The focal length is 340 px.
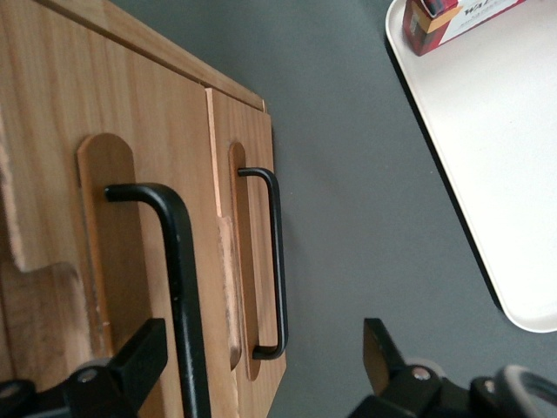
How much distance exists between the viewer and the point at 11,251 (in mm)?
105

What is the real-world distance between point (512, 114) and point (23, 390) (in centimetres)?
41.3

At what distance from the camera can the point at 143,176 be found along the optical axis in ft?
0.539

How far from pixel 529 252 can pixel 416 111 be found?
19.1cm

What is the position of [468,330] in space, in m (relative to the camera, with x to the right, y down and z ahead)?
(0.211, 0.137, 0.377)

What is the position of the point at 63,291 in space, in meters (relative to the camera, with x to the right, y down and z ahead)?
(-0.082, 0.031, 0.125)

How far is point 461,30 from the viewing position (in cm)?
31.3

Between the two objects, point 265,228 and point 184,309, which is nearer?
point 184,309

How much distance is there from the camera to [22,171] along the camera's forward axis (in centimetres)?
10.6

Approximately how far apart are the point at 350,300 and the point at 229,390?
19.5 cm

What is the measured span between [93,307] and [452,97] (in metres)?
0.364

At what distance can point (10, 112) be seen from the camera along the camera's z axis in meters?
0.103

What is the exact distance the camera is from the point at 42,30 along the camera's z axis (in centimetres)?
11.5

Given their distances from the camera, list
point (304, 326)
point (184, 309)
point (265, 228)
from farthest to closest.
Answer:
point (304, 326), point (265, 228), point (184, 309)

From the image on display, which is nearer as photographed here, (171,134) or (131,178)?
(131,178)

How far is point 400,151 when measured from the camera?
366 mm

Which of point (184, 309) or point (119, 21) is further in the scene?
point (119, 21)

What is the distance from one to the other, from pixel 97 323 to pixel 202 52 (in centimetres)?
36.0

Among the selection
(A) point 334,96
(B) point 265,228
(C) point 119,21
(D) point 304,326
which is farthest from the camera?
(D) point 304,326

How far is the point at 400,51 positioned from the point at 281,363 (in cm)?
37.7

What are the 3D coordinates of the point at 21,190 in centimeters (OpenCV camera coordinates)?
(-8.3, -0.6, 10.5)

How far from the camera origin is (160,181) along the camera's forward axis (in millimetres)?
179

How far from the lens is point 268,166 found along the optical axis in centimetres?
36.9
